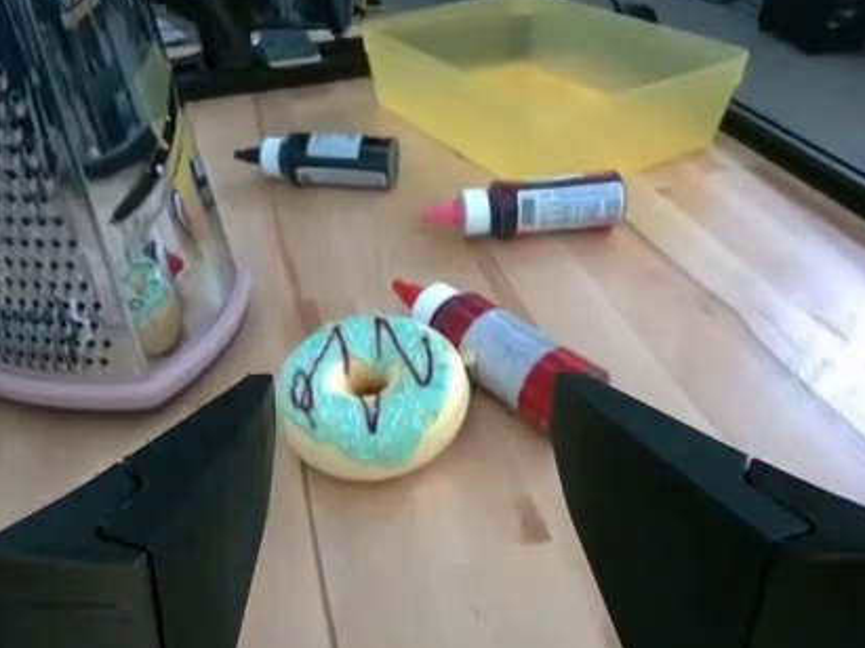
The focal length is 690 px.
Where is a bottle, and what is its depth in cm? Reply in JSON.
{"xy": [348, 160], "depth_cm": 47.2}
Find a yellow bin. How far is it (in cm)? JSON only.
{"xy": [558, 87], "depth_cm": 62.9}
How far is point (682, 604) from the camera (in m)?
0.072
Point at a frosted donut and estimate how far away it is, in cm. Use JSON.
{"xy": [371, 386], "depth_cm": 30.1}
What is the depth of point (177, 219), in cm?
30.6
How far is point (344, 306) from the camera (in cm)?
38.1
